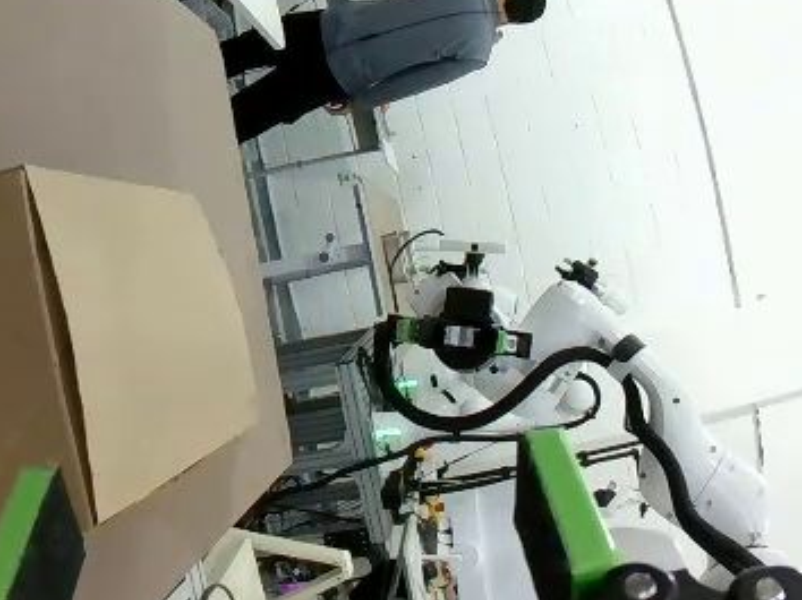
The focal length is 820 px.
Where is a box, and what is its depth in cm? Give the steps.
Position in the image: (78, 329)
Edges: (42, 171), (115, 512)
Size in the image = √((115 - 42)² + (512 - 171)²) = 349 px
Actual size ≈ 17.5 cm
Depth = focal length · actual size / size in the image = 820 · 17.5 / 349 = 41.1 cm
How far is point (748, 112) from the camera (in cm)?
378.9
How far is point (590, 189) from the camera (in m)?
3.996
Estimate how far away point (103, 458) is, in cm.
39.2
